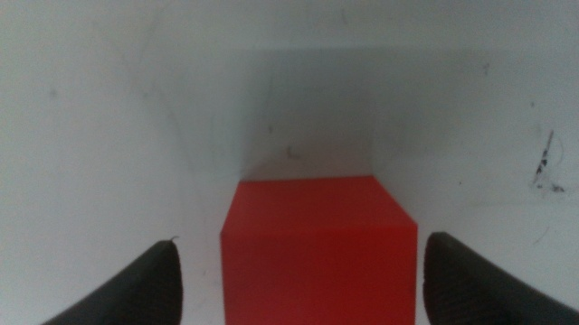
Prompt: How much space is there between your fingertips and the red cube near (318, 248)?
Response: 1.5 cm

